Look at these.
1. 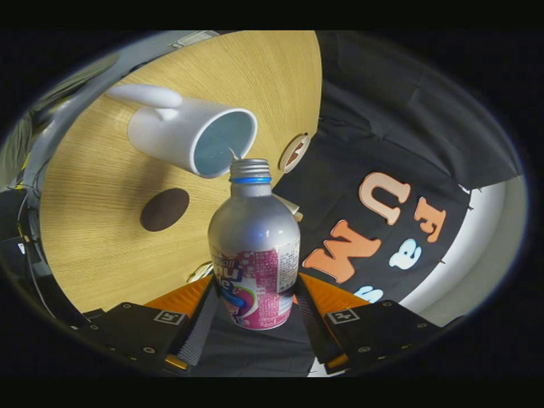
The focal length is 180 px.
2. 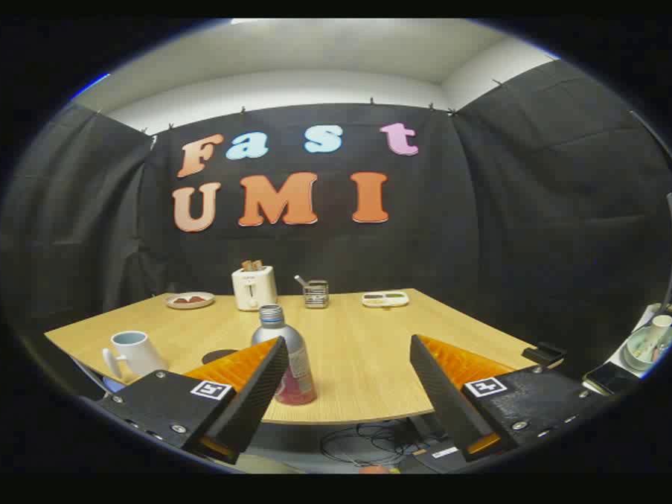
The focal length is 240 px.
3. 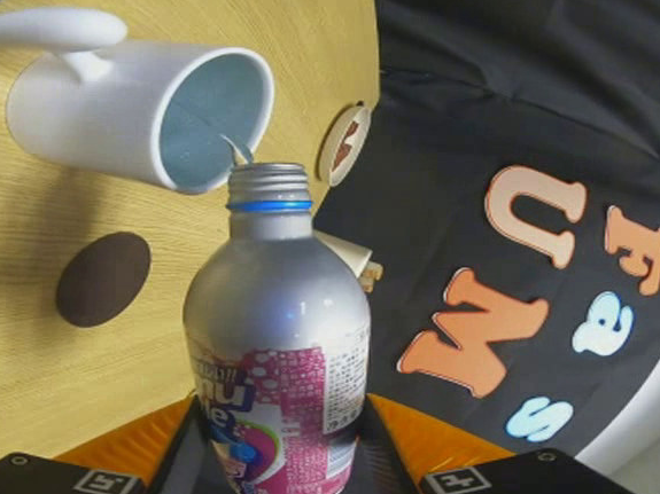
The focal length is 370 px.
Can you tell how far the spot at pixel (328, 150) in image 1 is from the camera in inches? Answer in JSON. {"result_in": 33.4}
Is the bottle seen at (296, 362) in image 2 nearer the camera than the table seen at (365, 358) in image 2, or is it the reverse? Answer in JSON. {"result": "bottle"}
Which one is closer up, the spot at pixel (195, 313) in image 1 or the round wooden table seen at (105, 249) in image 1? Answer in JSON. {"result": "spot at pixel (195, 313) in image 1"}
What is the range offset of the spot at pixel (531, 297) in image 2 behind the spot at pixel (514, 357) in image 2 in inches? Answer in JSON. {"result_in": 14.9}
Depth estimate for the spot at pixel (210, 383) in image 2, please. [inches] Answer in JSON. {"result_in": 2.9}
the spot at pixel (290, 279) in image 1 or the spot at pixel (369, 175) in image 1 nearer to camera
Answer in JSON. {"result": "spot at pixel (290, 279) in image 1"}
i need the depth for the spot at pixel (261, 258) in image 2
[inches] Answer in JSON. {"result_in": 39.9}
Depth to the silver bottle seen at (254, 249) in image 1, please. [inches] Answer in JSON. {"result_in": 4.2}
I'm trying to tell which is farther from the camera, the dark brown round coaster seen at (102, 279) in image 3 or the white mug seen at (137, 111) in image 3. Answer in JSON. {"result": "dark brown round coaster"}
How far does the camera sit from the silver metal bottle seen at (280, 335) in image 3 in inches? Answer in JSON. {"result_in": 4.1}
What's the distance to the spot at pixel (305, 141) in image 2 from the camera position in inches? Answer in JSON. {"result_in": 40.4}
